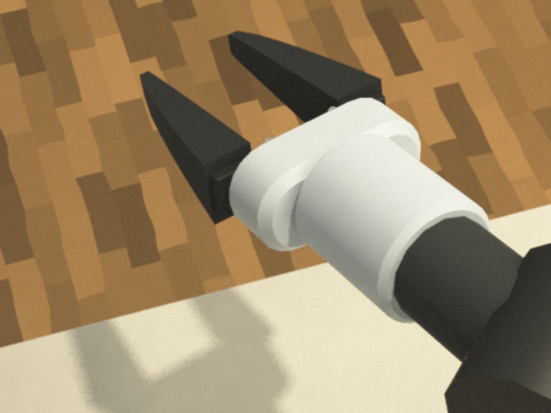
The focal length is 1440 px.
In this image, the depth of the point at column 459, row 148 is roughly 177 cm.
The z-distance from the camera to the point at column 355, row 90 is 65 cm.
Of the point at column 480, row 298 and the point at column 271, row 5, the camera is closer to the point at column 480, row 298.
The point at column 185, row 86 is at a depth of 183 cm.
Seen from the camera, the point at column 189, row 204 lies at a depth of 172 cm.
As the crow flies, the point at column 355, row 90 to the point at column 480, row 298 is 15 cm.
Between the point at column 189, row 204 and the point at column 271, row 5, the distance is 34 cm.
